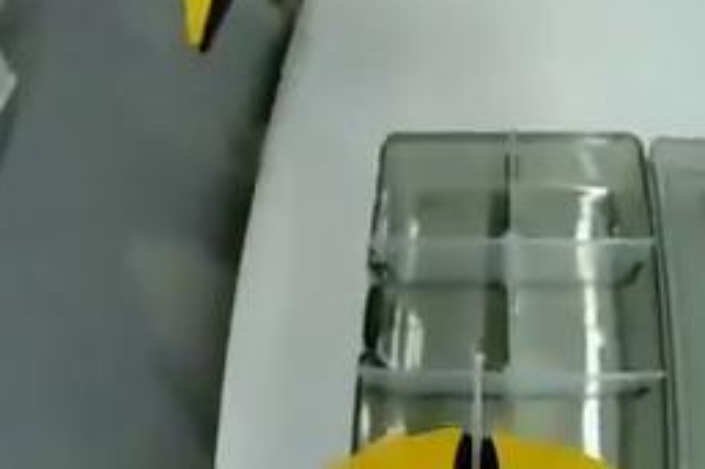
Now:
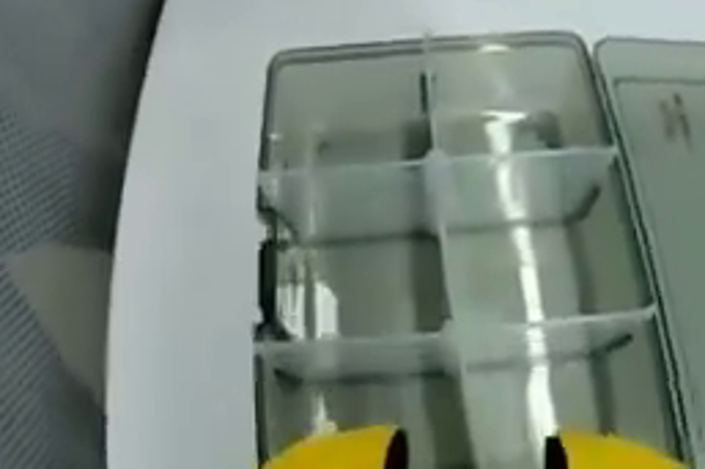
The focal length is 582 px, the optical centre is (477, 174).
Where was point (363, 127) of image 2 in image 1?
[457, 188]
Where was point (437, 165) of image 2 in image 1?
[511, 246]
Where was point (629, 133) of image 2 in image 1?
[671, 220]
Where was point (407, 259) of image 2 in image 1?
[481, 302]
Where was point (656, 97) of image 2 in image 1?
[700, 189]
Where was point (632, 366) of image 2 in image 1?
[646, 411]
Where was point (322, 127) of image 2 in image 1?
[422, 189]
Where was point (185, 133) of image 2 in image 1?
[305, 180]
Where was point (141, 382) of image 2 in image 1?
[254, 383]
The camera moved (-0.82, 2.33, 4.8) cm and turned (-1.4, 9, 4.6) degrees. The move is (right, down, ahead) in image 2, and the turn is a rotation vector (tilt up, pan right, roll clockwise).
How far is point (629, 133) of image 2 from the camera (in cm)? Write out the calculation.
In image 1: (671, 220)
Lens distortion: too large to triangulate
Depth by eye ≈ 20.7 cm
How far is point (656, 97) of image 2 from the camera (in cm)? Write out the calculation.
In image 1: (700, 189)
Lens distortion: too large to triangulate
Depth by eye ≈ 21.6 cm
